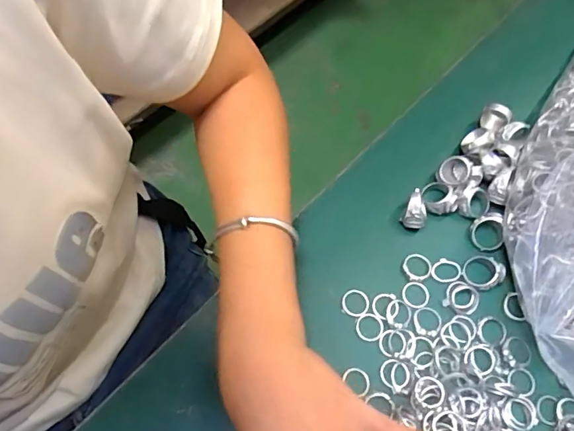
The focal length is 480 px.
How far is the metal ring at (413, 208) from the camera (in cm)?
37.6
